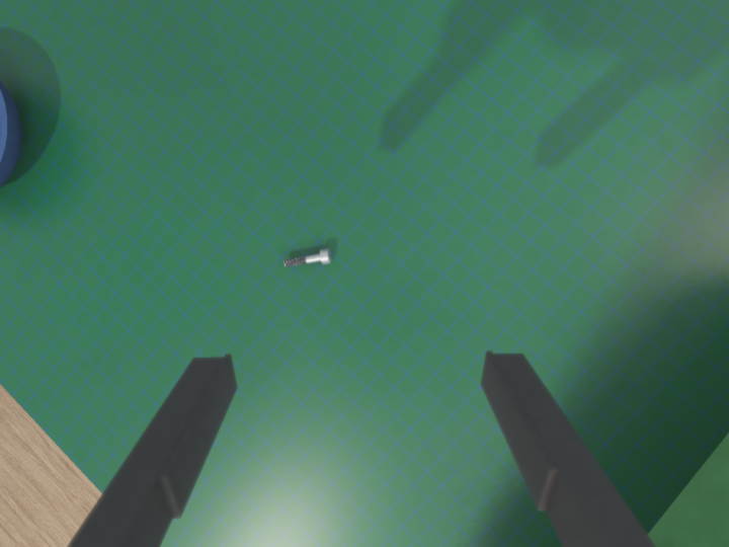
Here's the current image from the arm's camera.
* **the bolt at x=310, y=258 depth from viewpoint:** 17.5 cm
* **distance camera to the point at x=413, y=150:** 17.5 cm
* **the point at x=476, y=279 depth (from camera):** 17.1 cm
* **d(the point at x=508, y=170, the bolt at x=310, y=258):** 10.5 cm
